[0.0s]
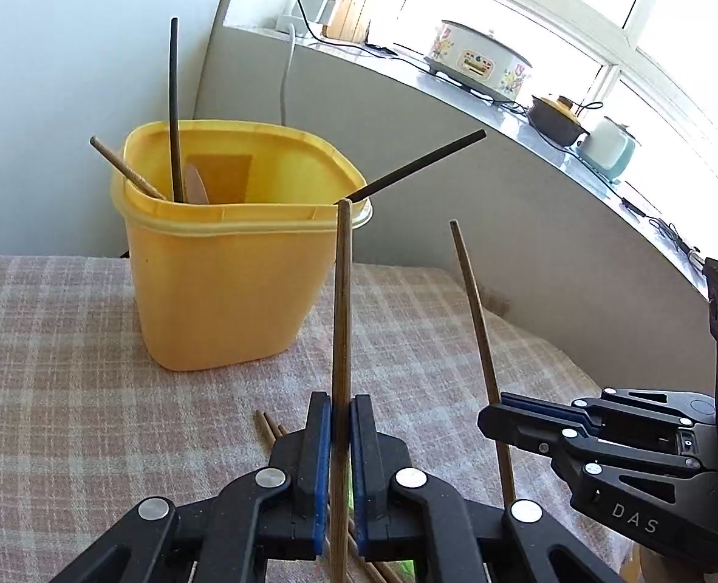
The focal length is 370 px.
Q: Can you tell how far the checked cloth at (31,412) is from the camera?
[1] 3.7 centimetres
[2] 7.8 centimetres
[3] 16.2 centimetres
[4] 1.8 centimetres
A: 3
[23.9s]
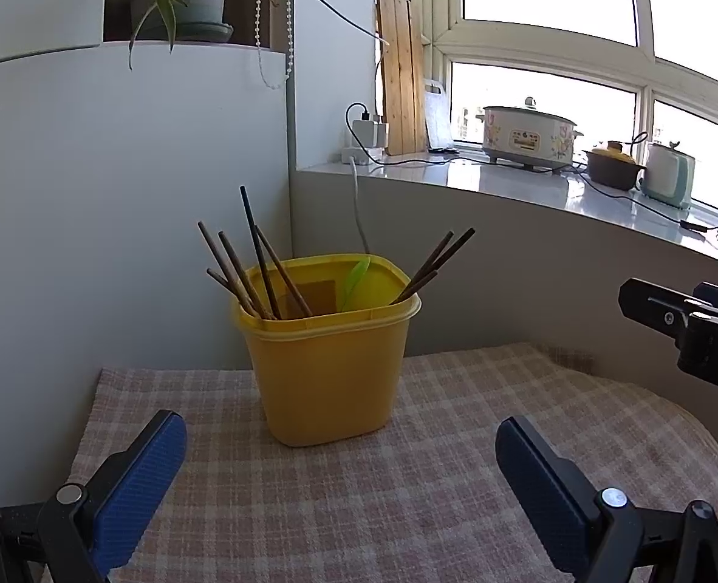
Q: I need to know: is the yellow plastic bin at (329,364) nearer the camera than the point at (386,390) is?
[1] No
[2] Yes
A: 2
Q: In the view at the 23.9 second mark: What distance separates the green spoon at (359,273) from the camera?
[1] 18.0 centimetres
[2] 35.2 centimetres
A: 2
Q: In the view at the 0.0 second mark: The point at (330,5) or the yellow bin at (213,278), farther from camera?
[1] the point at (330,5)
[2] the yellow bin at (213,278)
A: 1
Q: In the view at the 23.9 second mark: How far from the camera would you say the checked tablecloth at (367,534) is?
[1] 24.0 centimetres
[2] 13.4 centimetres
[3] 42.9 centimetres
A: 1
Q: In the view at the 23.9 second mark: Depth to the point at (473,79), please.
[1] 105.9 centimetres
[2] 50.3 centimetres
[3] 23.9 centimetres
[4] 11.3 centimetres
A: 1
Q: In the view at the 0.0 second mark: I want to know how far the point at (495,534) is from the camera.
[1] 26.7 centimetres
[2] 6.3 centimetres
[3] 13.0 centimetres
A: 2
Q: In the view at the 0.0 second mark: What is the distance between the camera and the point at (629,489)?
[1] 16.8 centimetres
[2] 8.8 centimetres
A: 2
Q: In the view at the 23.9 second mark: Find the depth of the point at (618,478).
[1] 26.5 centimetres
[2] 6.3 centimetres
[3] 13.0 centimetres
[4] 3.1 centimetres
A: 1
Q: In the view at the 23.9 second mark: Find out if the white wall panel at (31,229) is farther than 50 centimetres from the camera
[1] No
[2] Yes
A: 1
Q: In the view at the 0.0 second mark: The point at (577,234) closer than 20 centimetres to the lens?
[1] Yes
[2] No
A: 2
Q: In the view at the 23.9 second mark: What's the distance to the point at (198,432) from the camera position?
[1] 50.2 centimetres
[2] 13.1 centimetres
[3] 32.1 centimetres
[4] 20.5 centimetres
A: 3
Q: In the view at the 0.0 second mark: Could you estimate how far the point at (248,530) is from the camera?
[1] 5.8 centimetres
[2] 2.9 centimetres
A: 1
